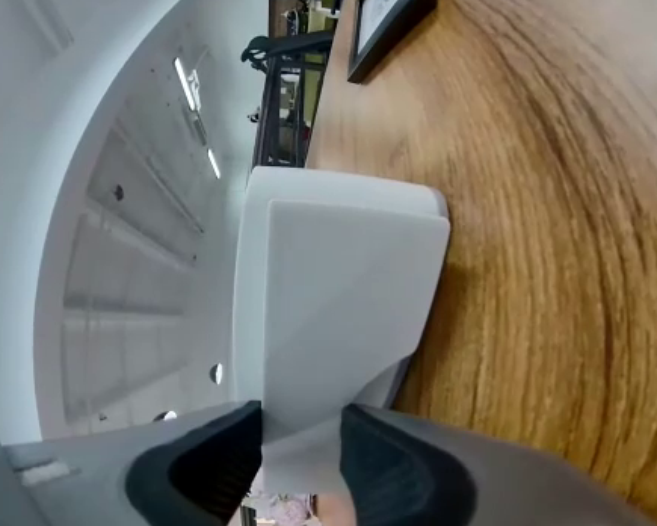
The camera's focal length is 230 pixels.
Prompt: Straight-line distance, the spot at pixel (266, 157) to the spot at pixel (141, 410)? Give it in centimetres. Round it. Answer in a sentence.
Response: In the real scene, the spot at pixel (266, 157) and the spot at pixel (141, 410) are separated by 465 centimetres, point to point.

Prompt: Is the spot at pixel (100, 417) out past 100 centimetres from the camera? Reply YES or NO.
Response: YES

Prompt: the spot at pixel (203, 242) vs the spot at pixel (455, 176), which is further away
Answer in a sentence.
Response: Comparing the spot at pixel (455, 176) and the spot at pixel (203, 242), the more distant object is the spot at pixel (203, 242).

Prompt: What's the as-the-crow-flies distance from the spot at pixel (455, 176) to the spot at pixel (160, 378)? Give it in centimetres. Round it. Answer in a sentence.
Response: A straight line from the spot at pixel (455, 176) to the spot at pixel (160, 378) would be 534 centimetres long.

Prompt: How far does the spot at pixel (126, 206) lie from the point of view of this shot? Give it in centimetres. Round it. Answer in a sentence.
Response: The estimated depth of the spot at pixel (126, 206) from the camera is 284 centimetres.

